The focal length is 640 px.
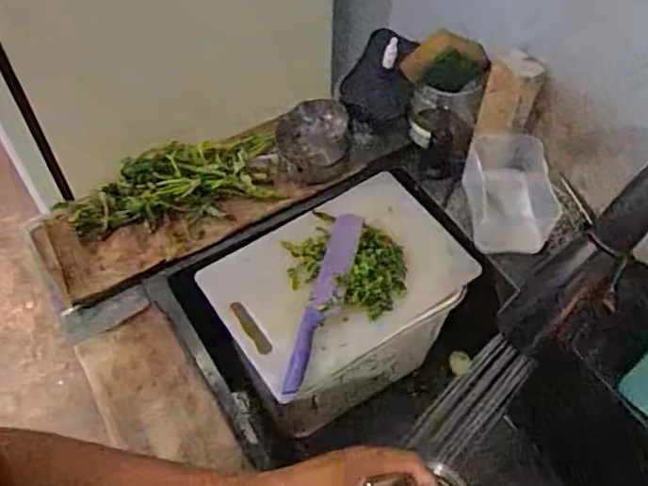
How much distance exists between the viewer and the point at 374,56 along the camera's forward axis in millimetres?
857

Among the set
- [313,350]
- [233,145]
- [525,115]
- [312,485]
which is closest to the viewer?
[312,485]

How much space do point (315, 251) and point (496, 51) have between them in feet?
1.092

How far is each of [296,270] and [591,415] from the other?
43.8cm

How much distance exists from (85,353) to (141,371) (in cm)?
6.5

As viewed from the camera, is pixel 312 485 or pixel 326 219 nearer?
pixel 312 485

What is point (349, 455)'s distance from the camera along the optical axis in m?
0.496

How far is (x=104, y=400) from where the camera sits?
66.6cm

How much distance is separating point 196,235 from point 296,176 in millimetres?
150

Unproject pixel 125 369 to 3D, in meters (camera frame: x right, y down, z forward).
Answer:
(-0.214, 0.137, 0.685)

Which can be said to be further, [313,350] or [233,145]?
[233,145]

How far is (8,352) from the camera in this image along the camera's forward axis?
71.55 inches

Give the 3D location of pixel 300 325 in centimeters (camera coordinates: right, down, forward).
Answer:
(-2.6, 9.4, 72.3)

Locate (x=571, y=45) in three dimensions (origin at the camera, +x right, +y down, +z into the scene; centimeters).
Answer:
(28.9, -23.1, 74.2)

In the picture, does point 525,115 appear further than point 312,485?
Yes

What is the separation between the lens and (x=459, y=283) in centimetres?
77.1

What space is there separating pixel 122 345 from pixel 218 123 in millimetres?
309

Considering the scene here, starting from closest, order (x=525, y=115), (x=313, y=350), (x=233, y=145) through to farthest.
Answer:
(x=313, y=350) → (x=525, y=115) → (x=233, y=145)

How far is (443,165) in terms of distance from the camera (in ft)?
2.840

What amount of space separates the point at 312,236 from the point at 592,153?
0.355m

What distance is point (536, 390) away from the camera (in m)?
0.865

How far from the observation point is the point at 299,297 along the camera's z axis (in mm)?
744

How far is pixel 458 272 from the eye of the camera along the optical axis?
0.780 m
